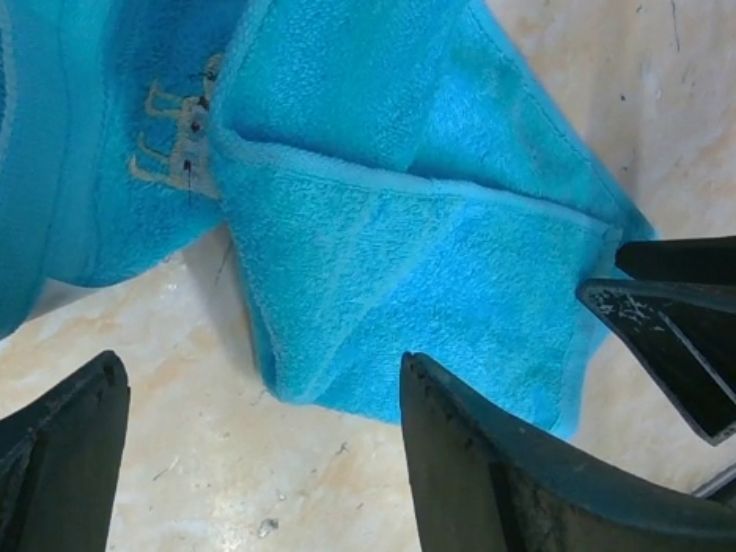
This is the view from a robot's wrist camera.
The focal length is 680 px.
camera-to-spot at pixel (732,464) distance	54.8 centimeters
3D distance between the spot at pixel (599,25) and the spot at pixel (576,63)	1.7 centimeters
larger camera distance the spot at pixel (401,494) or the spot at pixel (271,178)	the spot at pixel (401,494)
range to the spot at pixel (599,486)	8.5 centimeters
measured depth of the spot at pixel (599,25)	28.4 centimeters
the spot at pixel (703,279) distance from the spot at pixel (401,494)	16.0 centimeters
camera depth of the spot at pixel (576,63)	28.3 centimeters
camera depth of the spot at pixel (703,279)	31.1 centimeters
